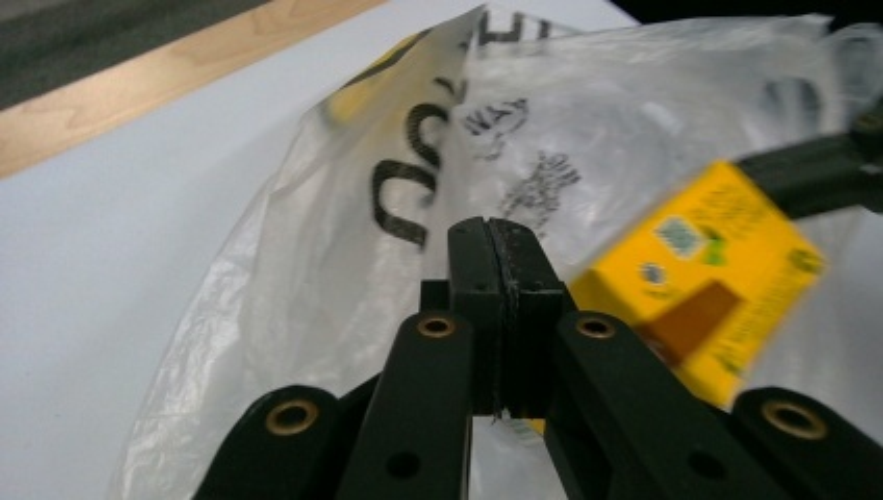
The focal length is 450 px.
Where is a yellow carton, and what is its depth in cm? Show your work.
Position in the image: (702, 276)
Edges: (640, 224), (775, 325)
Size in the image = sqrt((775 - 640)^2 + (325 - 224)^2) = 169 px
True size ≈ 3.8 cm
Depth = focal length * true size / size in the image = 450 * 3.8 / 169 = 10.1 cm
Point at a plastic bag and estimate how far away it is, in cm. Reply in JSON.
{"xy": [355, 251], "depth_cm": 19.9}
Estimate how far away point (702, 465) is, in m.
0.050
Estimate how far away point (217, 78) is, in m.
0.264
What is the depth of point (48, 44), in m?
1.034
